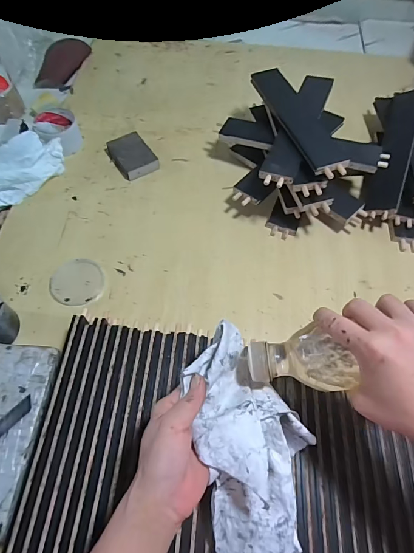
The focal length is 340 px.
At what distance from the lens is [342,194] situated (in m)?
0.67

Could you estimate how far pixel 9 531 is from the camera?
354mm

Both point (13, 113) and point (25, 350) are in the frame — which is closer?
point (25, 350)

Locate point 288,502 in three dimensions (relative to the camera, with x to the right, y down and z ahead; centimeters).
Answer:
(8.1, 22.5, 34.1)

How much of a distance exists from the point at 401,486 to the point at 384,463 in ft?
0.09

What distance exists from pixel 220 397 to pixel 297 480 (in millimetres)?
143

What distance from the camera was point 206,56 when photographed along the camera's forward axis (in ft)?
2.90

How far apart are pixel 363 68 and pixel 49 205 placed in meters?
0.84

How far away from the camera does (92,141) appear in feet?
2.40

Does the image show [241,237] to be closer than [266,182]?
No

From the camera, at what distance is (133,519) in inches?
10.91

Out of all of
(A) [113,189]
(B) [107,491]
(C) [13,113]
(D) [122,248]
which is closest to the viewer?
(B) [107,491]

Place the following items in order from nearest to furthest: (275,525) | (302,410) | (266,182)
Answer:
(275,525), (302,410), (266,182)

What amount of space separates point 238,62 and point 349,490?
0.93m

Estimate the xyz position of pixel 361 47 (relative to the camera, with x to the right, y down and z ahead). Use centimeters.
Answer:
(44.2, -65.5, 97.8)

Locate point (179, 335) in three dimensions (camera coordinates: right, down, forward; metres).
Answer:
(-0.037, 0.081, 0.471)

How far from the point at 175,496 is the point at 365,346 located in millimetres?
204

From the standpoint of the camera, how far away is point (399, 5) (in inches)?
39.34

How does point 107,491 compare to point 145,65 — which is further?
point 145,65

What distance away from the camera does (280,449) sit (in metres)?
0.35

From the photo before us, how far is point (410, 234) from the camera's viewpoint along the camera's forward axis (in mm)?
622

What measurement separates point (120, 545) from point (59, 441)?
0.17 m

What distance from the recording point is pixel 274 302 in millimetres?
558
